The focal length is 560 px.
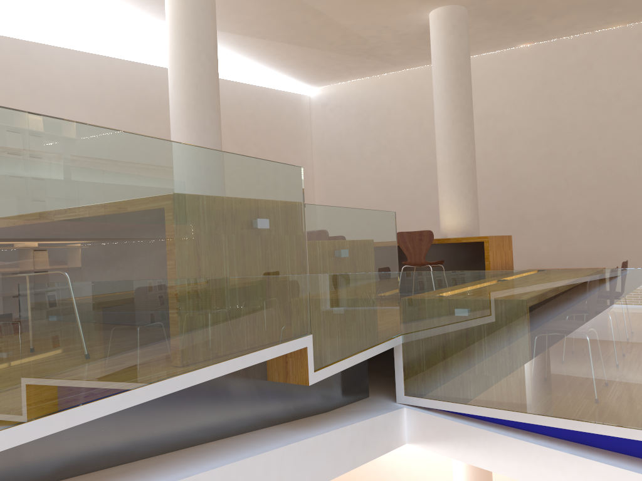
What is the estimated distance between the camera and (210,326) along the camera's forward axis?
1945 millimetres

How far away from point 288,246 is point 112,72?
15.3ft

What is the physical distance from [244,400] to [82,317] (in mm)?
1136

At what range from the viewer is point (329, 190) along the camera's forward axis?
9072mm

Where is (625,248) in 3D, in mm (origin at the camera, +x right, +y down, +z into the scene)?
(3669, 94, 6702)

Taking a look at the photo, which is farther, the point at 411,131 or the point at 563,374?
the point at 411,131

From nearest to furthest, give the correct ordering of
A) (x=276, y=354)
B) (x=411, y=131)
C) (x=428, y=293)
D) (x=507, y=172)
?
(x=276, y=354), (x=428, y=293), (x=507, y=172), (x=411, y=131)

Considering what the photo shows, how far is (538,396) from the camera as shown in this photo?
294 cm

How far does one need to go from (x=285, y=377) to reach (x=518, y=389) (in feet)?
4.34

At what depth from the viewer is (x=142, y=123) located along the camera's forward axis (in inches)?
252

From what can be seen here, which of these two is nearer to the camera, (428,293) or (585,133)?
(428,293)

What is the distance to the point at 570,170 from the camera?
7.03 meters

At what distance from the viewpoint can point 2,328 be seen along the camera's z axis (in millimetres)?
1311

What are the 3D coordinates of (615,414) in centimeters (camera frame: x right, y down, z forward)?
(144, 85, 271)

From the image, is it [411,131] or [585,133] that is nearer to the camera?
[585,133]

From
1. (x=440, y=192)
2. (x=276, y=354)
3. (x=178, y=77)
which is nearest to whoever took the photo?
(x=276, y=354)

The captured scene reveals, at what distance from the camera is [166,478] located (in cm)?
175

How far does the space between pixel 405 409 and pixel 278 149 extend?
5746mm

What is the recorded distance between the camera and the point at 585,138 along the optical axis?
273 inches

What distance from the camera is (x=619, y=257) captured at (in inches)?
265

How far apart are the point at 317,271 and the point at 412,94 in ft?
20.4

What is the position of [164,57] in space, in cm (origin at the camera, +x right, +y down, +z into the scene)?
(-194, -227, 688)

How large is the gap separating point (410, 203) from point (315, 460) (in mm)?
6161
